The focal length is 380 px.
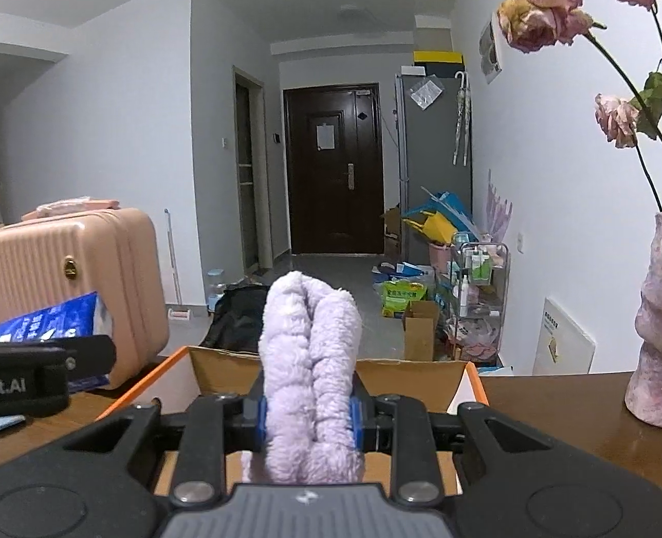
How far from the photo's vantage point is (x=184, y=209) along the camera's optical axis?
2.668 metres

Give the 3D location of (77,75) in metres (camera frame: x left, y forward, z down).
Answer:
(2.197, 2.513, -1.767)

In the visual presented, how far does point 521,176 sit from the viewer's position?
1568 mm

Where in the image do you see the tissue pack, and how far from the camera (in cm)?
(50, 324), 16.1 cm

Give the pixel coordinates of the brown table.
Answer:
(564, 432)

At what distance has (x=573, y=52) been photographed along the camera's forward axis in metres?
0.861

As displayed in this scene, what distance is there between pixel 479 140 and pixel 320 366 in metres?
2.670

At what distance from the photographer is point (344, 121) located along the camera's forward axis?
14.698 feet

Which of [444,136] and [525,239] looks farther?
[444,136]

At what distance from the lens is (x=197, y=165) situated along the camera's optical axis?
265.5cm

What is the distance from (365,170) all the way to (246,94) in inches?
67.11

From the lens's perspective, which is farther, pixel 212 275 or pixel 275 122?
pixel 275 122

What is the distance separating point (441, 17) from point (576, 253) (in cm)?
302.8

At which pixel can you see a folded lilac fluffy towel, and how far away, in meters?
[307,356], 0.121 meters

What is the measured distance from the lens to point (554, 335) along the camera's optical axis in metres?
1.141

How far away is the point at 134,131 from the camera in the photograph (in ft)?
8.404

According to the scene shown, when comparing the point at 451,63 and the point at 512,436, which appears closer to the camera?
the point at 512,436

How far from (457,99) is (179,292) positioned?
2620 mm

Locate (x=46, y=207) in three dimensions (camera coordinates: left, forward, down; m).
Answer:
(0.441, 0.471, -0.103)

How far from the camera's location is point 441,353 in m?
2.101
